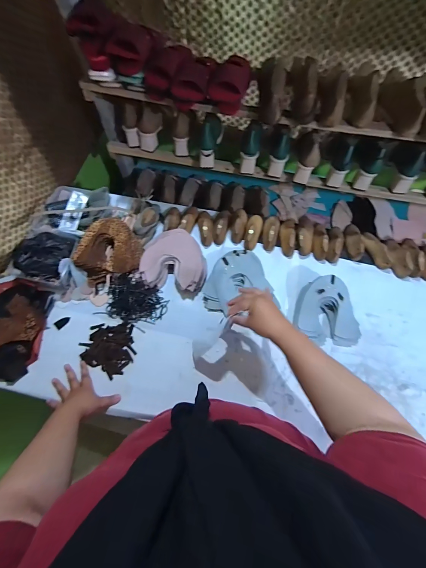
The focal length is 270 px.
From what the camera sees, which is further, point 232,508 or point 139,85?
point 139,85

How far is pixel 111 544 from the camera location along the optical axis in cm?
20.6

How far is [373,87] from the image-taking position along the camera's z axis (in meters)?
0.66

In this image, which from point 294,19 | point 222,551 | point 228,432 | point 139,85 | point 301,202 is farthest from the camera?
point 301,202

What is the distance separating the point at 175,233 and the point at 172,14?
2.338ft

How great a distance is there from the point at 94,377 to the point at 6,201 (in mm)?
566

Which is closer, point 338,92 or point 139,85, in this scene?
point 338,92

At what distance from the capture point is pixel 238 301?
576 millimetres

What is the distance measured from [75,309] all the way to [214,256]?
44.6 cm

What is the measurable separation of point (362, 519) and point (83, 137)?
1.38 m

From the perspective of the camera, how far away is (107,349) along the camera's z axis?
0.71 meters

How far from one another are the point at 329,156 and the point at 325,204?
29.9 centimetres

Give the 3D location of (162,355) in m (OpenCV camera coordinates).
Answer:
(-0.138, 0.194, 0.734)

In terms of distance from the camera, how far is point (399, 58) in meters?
0.83

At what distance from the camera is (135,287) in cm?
79.3

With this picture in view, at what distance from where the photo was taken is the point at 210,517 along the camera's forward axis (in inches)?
8.38

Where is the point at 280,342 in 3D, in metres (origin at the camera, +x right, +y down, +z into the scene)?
(0.129, 0.113, 0.517)

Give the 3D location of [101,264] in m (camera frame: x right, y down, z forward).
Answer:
(-0.319, -0.055, 0.771)

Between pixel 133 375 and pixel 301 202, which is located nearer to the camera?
pixel 133 375

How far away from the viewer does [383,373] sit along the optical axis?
0.71 m

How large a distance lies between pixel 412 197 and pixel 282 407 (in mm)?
768

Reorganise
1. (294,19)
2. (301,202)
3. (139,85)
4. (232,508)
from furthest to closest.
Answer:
(301,202)
(294,19)
(139,85)
(232,508)

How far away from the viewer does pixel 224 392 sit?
68.4 cm
